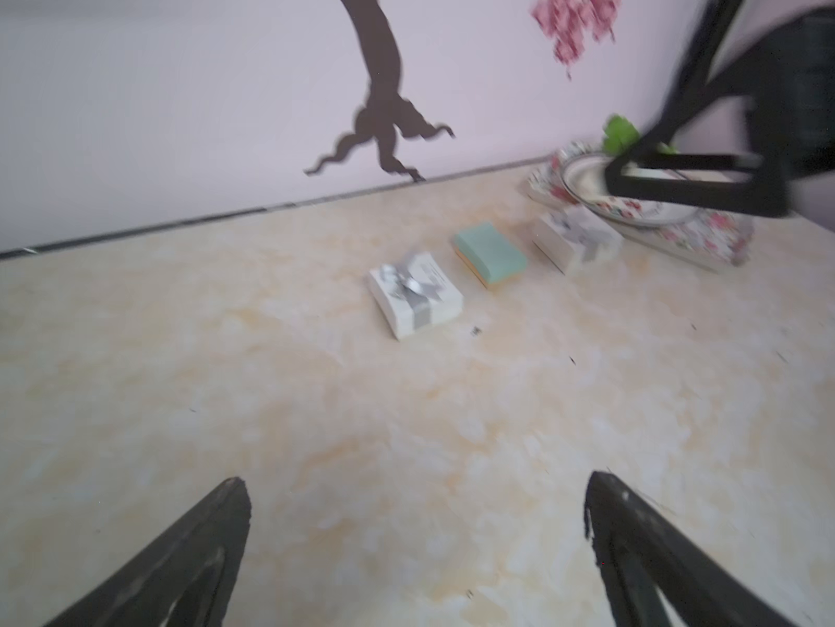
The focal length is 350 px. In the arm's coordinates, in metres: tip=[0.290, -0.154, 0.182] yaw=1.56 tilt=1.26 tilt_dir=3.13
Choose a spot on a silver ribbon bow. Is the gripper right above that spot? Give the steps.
Silver ribbon bow: pixel (417, 292)
Spot straight below the gripper: (408, 599)
Gap right in the picture ≈ 0.007 m
Gap up in the picture ≈ 0.229 m
Picture right, in the arm's axes = (cos(yaw), sin(yaw)) = (cos(1.56), sin(1.56)) = (0.011, 1.000)
Picture up, in the arm's axes = (-sin(yaw), cos(yaw)) = (-1.000, 0.011)
Move = gap right · picture right + gap up · picture up = 0.007 · (0.011, 1.000) + 0.229 · (-1.000, 0.011) = (-0.229, 0.010) m
New position = tip + move = (0.290, -0.154) + (-0.229, 0.010) = (0.061, -0.144) m
Distance to move = √((-0.229)² + 0.010²) = 0.229 m
Lined up (within 0.02 m)? 0.229 ≥ 0.02, so no
